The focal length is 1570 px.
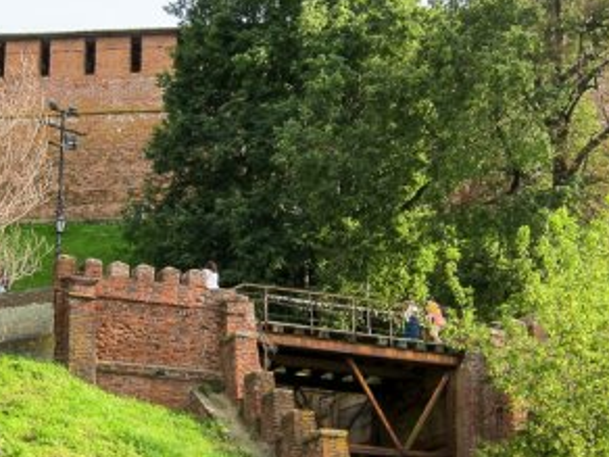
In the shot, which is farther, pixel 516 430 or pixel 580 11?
pixel 580 11

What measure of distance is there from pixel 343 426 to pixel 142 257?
21.5 ft

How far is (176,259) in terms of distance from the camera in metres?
31.1

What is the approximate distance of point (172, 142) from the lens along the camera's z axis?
32.8 metres

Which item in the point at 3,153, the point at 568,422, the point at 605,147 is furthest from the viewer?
the point at 605,147

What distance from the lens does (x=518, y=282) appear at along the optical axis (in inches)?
1126

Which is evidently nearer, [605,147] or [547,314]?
[547,314]

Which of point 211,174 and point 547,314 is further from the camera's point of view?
point 211,174

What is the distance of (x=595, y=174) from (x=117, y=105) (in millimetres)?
17001

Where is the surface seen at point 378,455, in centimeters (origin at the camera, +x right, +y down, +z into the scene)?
(121, 372, 2577)

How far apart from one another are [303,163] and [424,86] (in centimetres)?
264

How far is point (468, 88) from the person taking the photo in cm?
2852

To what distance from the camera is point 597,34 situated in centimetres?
3183

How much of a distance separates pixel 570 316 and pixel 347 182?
24.7ft

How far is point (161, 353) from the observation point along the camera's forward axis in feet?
82.0

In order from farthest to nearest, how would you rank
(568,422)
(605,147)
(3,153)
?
(605,147) → (3,153) → (568,422)

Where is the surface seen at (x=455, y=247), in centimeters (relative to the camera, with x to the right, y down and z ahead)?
(276, 34, 2885)

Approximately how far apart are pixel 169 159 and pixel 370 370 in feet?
28.6

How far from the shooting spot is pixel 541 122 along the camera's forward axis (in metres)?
29.6

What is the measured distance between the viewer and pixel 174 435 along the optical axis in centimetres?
2257

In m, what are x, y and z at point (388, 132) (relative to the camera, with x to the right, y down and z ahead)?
(1.56, -1.77, 29.18)

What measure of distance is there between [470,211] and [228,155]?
5.32 metres

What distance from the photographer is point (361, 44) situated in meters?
31.9
